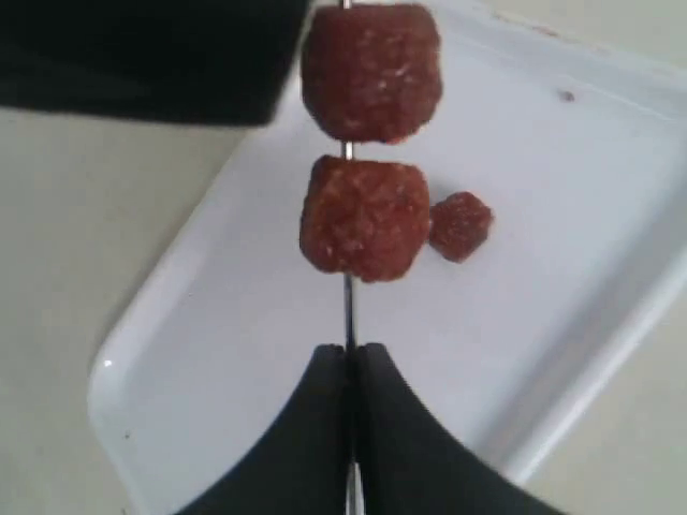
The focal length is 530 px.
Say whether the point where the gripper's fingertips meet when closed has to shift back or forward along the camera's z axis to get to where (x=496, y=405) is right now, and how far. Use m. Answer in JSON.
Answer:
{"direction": "forward", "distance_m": 0.059}

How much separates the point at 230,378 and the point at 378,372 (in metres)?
0.154

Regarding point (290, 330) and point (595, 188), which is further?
point (290, 330)

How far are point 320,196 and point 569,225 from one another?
118 millimetres

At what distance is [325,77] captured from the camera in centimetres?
9.4

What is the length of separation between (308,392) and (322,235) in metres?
0.028

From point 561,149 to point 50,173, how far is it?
1.077 feet

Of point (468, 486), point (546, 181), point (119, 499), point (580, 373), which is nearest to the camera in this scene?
point (468, 486)

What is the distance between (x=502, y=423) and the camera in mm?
176

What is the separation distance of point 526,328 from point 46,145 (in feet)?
1.145

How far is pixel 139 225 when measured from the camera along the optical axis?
0.303 m

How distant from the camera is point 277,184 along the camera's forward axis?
0.833ft

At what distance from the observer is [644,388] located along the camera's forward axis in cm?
16.1

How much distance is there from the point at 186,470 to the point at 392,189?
197 mm

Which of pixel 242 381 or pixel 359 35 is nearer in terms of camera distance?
pixel 359 35

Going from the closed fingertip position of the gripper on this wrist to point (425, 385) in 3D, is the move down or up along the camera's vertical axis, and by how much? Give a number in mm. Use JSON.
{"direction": "down", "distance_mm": 21}

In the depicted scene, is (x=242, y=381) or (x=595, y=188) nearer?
(x=595, y=188)

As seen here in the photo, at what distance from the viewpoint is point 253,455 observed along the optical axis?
7.6 cm

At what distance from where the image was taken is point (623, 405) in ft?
0.534

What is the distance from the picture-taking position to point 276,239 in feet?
0.805

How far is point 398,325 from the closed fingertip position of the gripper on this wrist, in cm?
8.6

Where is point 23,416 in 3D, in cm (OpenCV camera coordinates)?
(-18.5, 10.5, 31.1)

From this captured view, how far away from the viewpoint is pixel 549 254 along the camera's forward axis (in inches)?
7.21

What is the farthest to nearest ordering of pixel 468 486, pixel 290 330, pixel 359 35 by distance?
pixel 290 330 → pixel 359 35 → pixel 468 486

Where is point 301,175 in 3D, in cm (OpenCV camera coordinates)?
(-1.9, -2.9, 24.8)

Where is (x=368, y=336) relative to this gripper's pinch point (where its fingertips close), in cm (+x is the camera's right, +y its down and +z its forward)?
(0.9, 0.6, 8.8)

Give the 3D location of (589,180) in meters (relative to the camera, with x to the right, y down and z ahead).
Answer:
(0.085, -0.019, 0.183)
